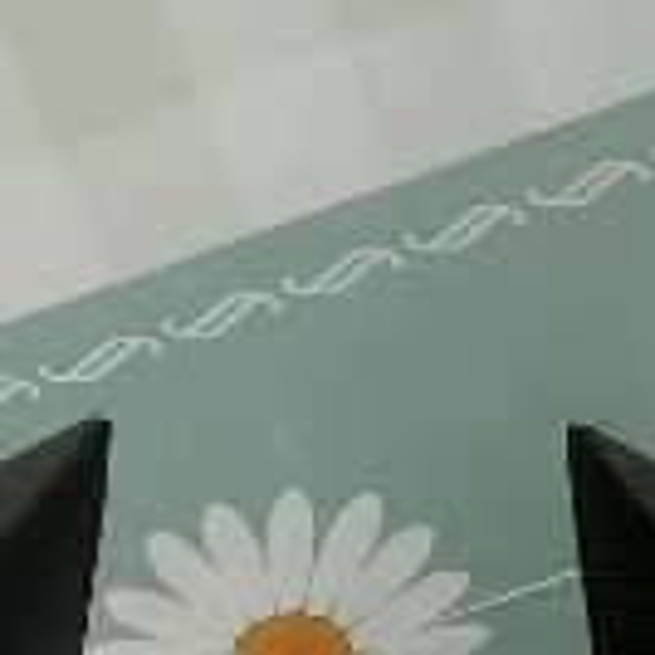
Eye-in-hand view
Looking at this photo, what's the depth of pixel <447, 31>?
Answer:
29 centimeters
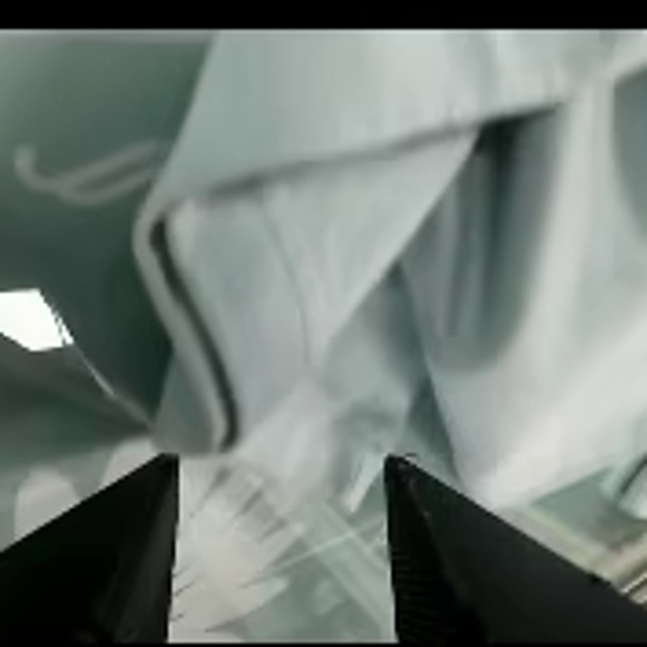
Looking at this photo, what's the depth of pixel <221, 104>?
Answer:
14 centimeters
